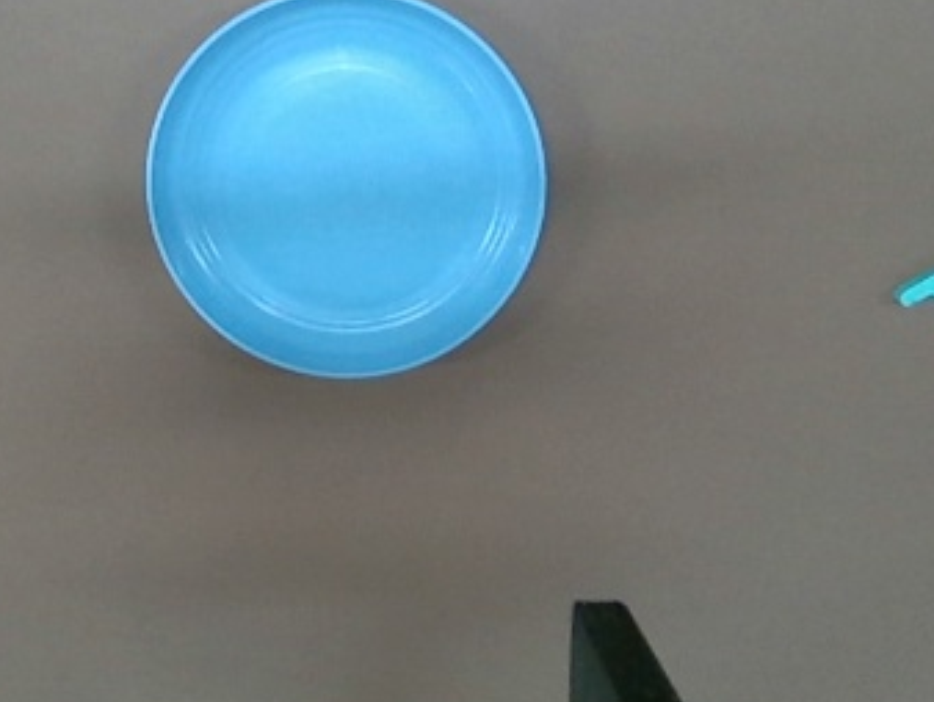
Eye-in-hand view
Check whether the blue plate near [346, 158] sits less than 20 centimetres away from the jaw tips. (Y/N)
N

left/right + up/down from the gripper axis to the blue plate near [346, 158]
right: 2.0 centimetres, up: 5.9 centimetres

